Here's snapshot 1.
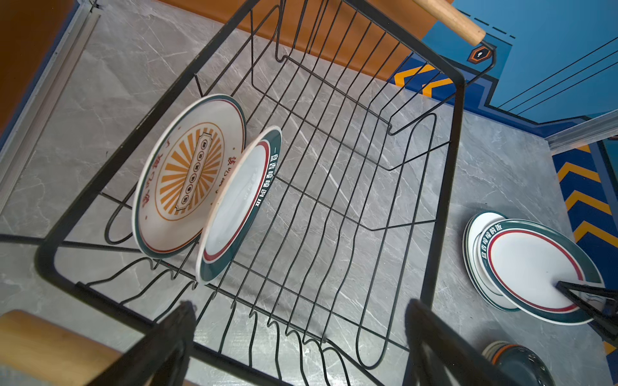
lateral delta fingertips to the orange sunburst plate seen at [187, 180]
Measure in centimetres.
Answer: left by 12.3cm
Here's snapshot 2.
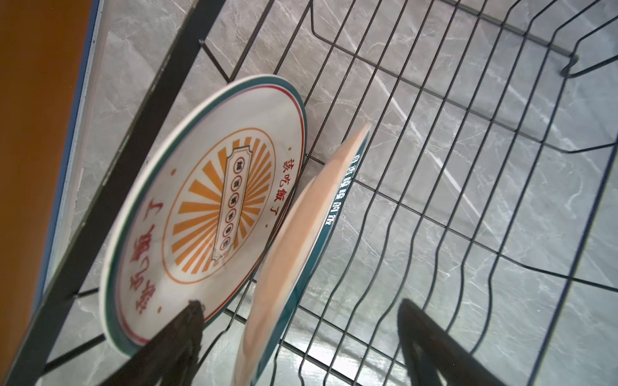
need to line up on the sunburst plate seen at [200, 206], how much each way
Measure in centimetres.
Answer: left by 5.7cm; up by 2.2cm
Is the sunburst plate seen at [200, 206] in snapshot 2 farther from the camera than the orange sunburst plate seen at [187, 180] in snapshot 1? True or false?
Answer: false
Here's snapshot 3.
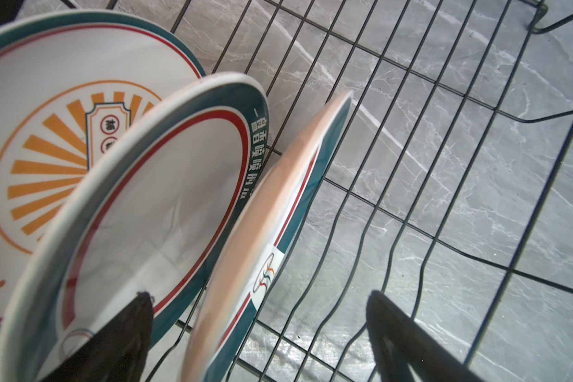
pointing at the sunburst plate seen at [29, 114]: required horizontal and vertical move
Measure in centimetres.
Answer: left by 10.3cm; up by 6.3cm
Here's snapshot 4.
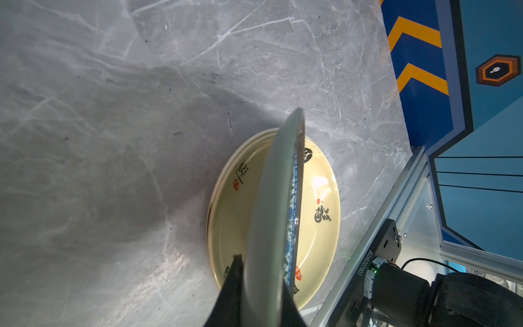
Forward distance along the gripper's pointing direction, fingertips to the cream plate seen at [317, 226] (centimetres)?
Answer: 9.0cm
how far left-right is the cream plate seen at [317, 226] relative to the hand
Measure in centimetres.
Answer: right by 7.2cm
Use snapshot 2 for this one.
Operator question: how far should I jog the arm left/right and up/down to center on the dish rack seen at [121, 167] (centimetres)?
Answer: left by 8.0cm; up by 5.2cm
